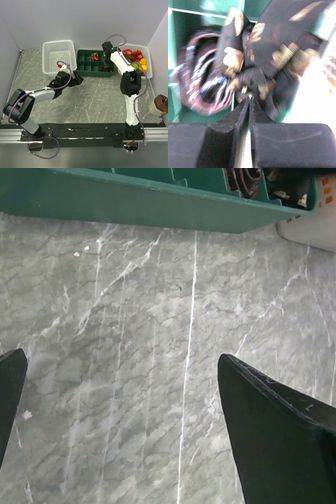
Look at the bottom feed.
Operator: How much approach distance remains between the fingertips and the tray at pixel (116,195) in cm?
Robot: Roughly 11.1 cm ahead of the tips.
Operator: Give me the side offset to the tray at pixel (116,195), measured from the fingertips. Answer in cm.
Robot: Roughly 0.6 cm to the left.
